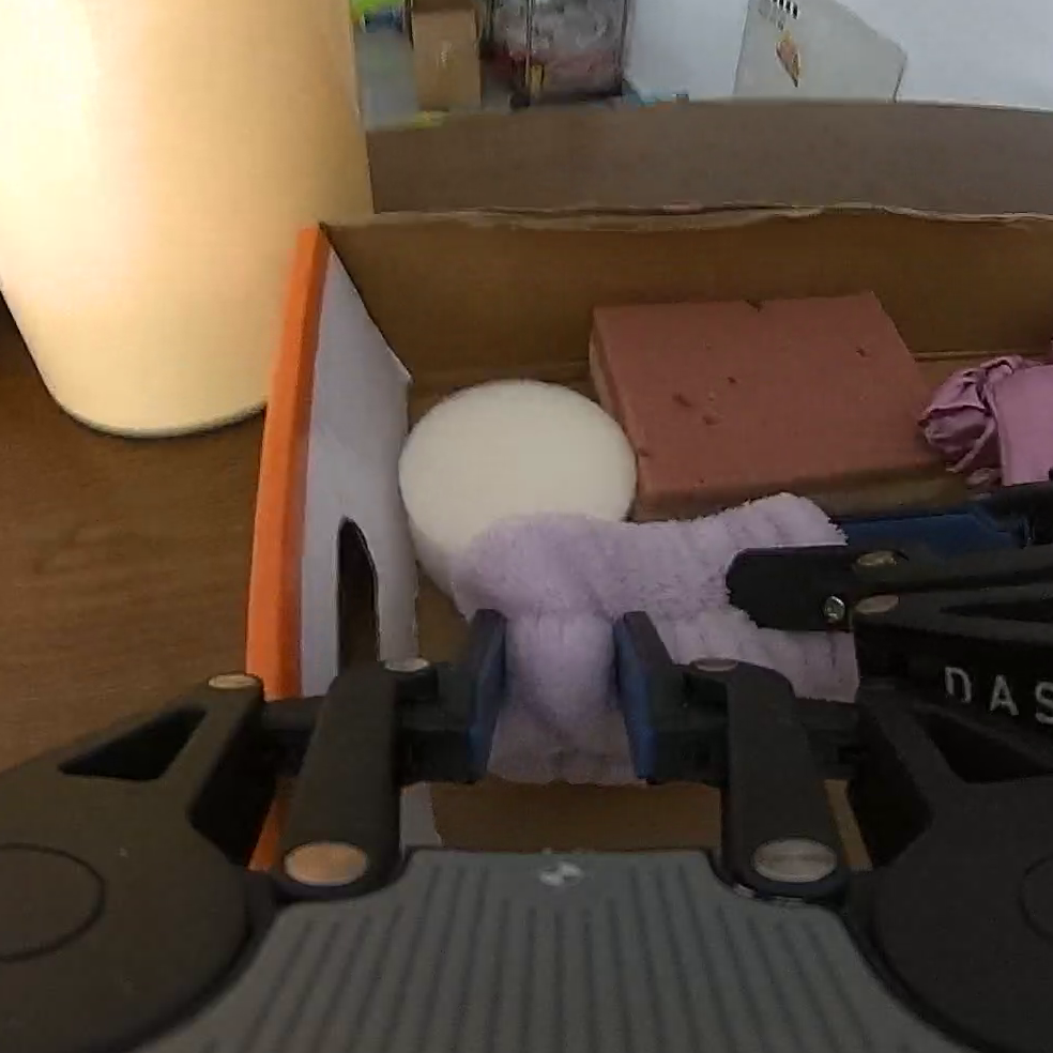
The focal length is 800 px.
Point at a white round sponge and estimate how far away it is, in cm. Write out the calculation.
Position in the image: (506, 448)
Endpoints: (407, 512), (617, 423)
Span in the image = sqrt((617 - 407)^2 + (512 - 423)^2) = 228 px
Real span: about 6.0 cm
Distance from the camera = focal length * real span / span in the image = 800 * 6.0 / 228 = 21.1 cm
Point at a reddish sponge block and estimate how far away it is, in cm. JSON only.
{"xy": [738, 400], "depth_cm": 22.1}
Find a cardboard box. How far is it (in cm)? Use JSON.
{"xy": [441, 10], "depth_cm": 171.9}
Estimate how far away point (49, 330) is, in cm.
21.8
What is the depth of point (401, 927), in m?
0.049
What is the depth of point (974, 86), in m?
0.833
